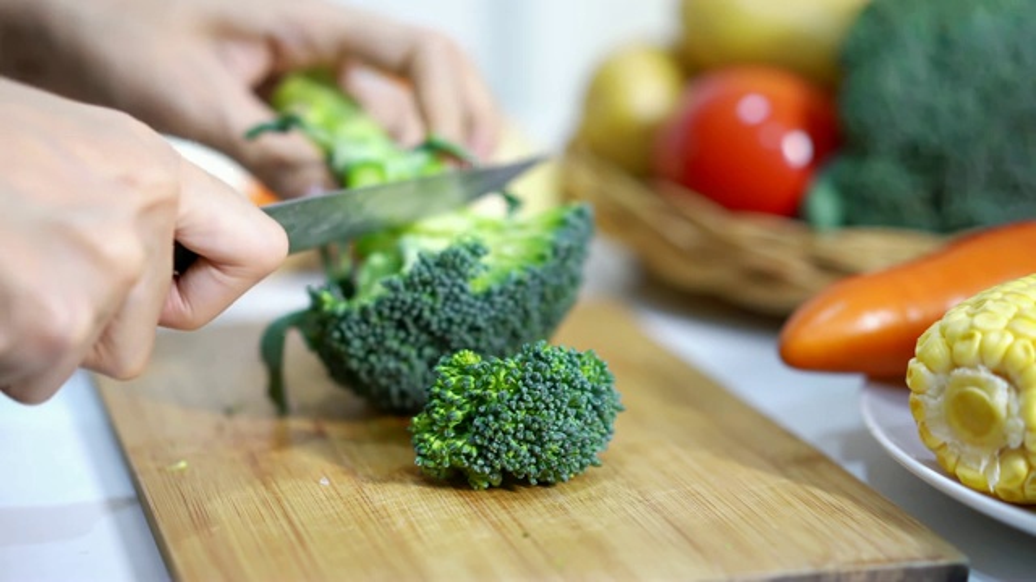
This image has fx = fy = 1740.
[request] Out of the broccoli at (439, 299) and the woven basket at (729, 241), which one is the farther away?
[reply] the woven basket
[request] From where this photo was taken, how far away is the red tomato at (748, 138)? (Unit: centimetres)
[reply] approx. 72.5cm
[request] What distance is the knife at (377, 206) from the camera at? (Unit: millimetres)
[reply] approx. 582mm
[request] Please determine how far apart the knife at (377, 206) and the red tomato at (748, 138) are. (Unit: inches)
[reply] approx. 8.1in
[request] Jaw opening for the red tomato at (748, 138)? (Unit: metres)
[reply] approx. 0.077m
